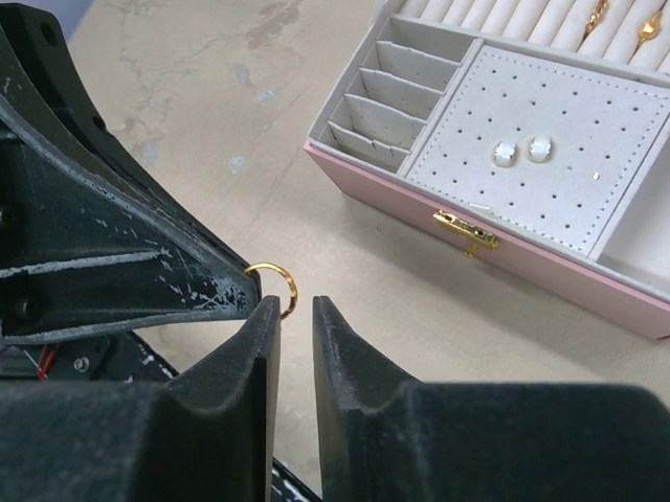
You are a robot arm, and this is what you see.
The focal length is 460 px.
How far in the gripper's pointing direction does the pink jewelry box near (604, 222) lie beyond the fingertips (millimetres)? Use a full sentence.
Counting only the direction the gripper points, the pink jewelry box near (604, 222) is ahead of the jaw tips by 67 millimetres.

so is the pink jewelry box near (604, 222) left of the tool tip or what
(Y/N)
N

